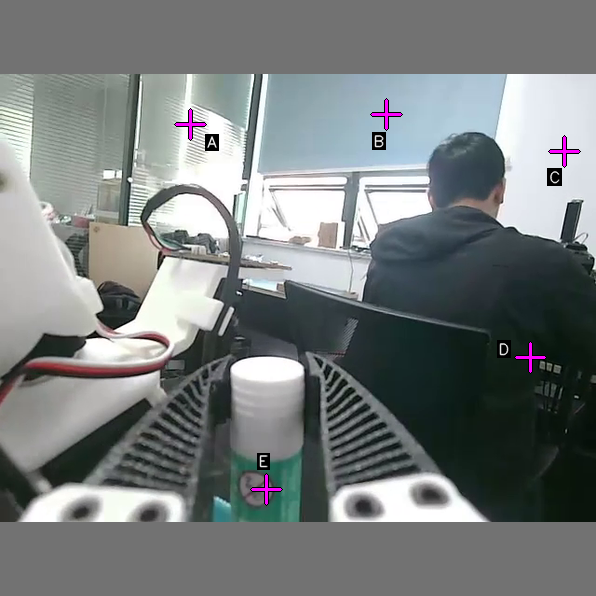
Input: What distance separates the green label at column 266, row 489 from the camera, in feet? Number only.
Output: 0.4
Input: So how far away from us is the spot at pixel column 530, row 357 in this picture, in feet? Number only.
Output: 2.4
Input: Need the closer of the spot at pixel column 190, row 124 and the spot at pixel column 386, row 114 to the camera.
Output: spot at pixel column 386, row 114
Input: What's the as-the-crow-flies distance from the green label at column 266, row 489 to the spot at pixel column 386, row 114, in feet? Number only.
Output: 9.7
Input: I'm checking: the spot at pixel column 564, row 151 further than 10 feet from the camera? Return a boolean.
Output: False
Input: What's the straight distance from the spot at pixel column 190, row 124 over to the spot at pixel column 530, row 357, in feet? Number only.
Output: 10.4
